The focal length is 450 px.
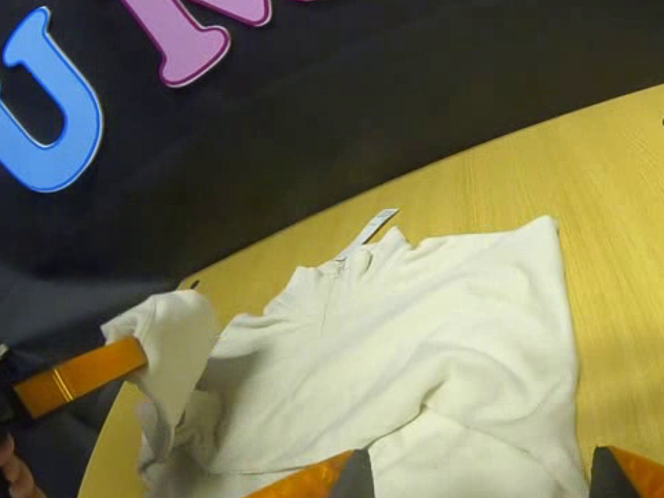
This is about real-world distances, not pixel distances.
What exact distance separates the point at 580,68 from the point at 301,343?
21.66 inches

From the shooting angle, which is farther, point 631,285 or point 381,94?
point 381,94

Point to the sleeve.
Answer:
(176,336)

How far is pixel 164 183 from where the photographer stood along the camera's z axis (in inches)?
28.62

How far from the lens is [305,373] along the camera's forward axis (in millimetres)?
447

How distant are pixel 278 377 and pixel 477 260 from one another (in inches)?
10.24

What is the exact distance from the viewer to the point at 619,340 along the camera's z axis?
0.258 metres

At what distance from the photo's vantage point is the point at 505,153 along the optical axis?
59.3 centimetres

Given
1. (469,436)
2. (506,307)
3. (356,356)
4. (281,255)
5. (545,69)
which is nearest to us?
(469,436)

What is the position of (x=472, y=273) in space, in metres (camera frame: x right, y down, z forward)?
(0.128, 0.025, 0.390)

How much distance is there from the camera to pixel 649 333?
24.4 cm

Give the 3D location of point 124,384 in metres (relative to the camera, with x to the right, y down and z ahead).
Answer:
(-0.442, 0.287, 0.791)

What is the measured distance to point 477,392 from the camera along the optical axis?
280mm

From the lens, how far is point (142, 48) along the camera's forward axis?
525 millimetres

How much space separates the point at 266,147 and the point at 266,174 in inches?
2.23

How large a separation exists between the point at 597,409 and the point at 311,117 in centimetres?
54.9

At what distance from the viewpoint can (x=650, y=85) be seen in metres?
0.493

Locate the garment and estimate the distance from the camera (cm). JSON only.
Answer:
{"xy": [444, 370], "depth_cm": 30.8}

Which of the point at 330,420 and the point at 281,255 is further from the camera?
the point at 281,255
